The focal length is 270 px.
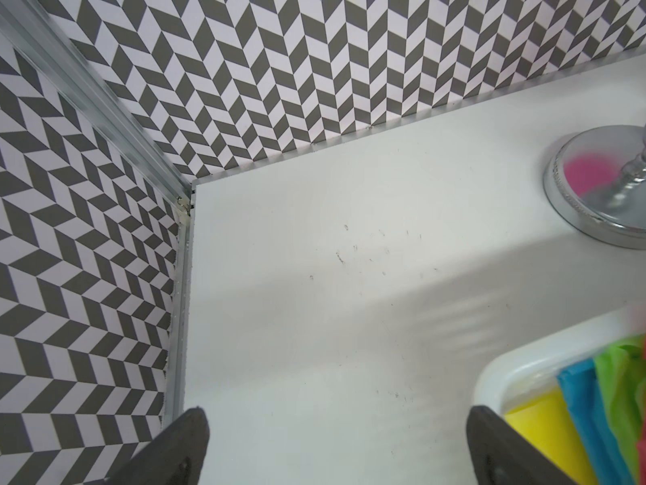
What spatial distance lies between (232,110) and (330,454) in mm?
418

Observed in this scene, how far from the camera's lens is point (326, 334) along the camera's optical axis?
302 mm

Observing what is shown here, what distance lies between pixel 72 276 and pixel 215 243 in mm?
161

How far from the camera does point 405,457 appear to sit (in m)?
0.236

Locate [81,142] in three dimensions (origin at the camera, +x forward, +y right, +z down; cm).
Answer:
(30.9, -28.3, -10.9)

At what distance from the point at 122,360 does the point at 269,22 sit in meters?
0.407

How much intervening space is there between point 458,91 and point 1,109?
553 millimetres

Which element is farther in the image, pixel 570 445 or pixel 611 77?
pixel 611 77

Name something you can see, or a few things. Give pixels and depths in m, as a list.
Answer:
- table (332, 294): 0.324 m

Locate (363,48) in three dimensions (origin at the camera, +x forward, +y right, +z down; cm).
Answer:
(37.2, 5.3, -24.2)

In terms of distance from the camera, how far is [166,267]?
0.409 m

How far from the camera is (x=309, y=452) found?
25.0 cm

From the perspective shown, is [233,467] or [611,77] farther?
[611,77]

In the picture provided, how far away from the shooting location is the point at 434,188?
1.232ft

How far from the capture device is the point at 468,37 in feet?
1.272

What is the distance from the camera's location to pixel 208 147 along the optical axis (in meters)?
0.432

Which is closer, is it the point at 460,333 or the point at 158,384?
the point at 460,333

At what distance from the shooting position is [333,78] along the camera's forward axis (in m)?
0.391
